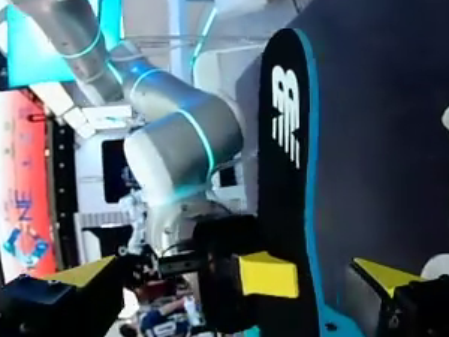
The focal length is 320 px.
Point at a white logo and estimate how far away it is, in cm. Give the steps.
Pixel: (286, 90)
Edges: (285, 71), (285, 152)
Apparent size = 152 - 71 = 81 px
True size: about 4.6 cm
Depth = focal length * true size / apparent size = 320 * 4.6 / 81 = 18.2 cm
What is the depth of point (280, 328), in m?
0.188
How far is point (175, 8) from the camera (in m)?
2.371
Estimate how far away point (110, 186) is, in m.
6.564
